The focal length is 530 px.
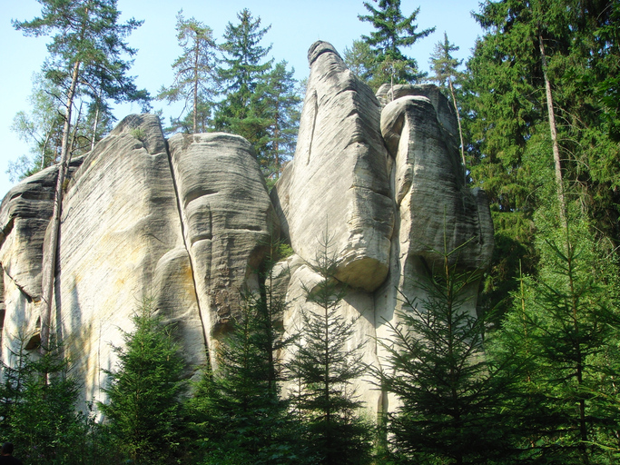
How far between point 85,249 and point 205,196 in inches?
198

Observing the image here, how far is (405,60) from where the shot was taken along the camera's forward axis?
29.9 m

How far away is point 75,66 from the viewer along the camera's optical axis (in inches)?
787

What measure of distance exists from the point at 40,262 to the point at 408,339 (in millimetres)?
16811

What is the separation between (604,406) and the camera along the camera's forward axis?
6.05 metres

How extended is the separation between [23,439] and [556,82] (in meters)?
19.4

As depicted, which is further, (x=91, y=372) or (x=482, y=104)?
(x=482, y=104)

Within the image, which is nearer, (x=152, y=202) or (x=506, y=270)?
(x=152, y=202)

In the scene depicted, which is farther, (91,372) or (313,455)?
(91,372)

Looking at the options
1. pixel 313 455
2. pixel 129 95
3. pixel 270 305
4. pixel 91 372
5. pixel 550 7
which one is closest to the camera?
pixel 313 455

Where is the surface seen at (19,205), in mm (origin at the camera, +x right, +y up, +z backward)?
(-11239, 1036, -20297)

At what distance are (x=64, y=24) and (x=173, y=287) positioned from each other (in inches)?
498

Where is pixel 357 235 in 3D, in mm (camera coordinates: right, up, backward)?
(1199, -81, -13428)

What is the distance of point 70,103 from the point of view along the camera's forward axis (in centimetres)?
1906

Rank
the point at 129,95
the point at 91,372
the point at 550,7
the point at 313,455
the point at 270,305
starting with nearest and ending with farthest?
the point at 313,455 < the point at 270,305 < the point at 91,372 < the point at 550,7 < the point at 129,95

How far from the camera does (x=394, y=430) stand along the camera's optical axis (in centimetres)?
686

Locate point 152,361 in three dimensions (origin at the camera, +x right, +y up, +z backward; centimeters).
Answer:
(-347, -284, -1162)

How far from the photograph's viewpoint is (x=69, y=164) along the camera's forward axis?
2187 cm

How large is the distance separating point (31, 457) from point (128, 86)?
53.0ft

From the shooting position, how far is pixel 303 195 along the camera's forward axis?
16405 mm

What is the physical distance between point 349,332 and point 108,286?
930cm

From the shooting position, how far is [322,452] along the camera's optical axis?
867 cm

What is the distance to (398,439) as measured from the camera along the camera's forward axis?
6.86m
